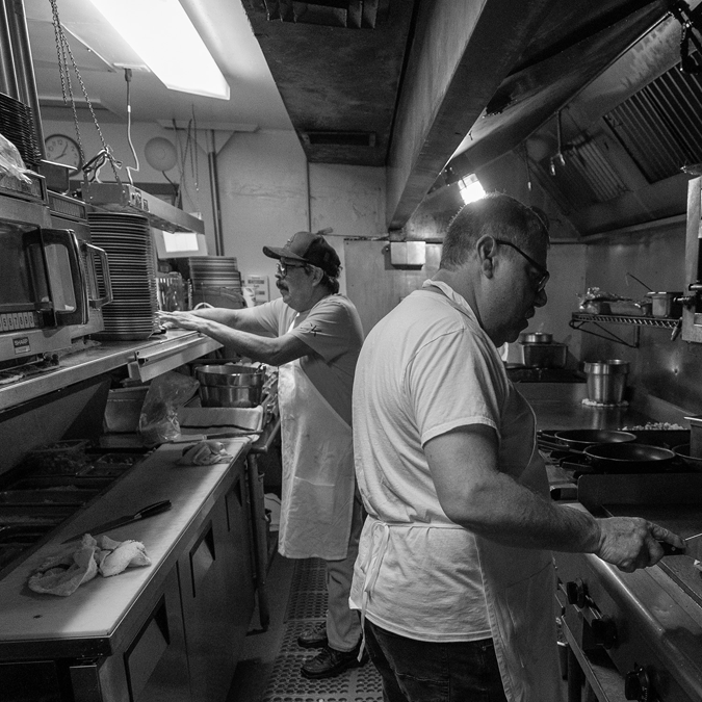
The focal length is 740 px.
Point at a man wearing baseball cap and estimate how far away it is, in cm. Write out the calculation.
Pixel: (309, 422)
Edges: (282, 245), (342, 669)
Apparent size = sqrt((342 - 282)^2 + (669 - 245)^2) = 428 px
Physical size ≈ 158.8 cm
Depth = focal length * physical size / apparent size = 740 * 158.8 / 428 = 274.6 cm
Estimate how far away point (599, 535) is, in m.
1.365
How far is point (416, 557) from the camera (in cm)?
148.1
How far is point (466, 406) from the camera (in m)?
1.292
